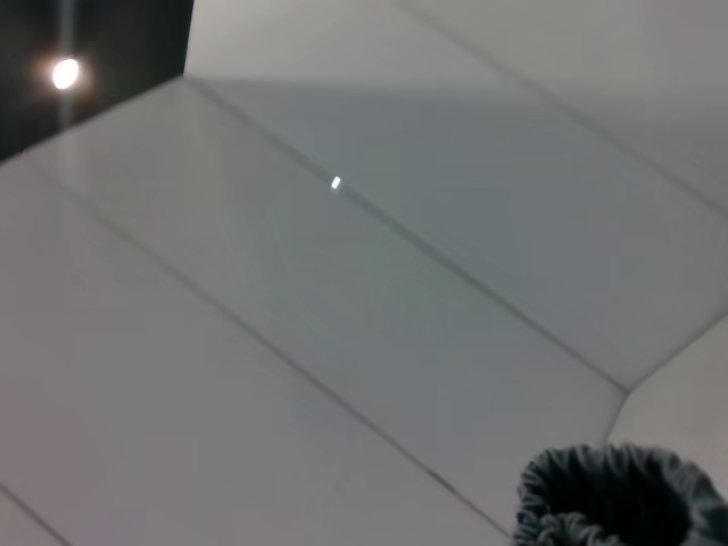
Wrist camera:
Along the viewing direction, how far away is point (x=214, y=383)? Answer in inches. Roughly 39.3 inches from the viewpoint.
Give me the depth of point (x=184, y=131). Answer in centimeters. Point (x=184, y=131) sits about 125.5 centimeters away.
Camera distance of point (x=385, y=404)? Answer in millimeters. Depth: 1058 millimeters.
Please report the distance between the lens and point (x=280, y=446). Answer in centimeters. Depth: 97.5 centimeters.
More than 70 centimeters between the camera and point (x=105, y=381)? yes
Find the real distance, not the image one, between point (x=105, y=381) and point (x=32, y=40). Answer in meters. It comes to 1.672 meters.
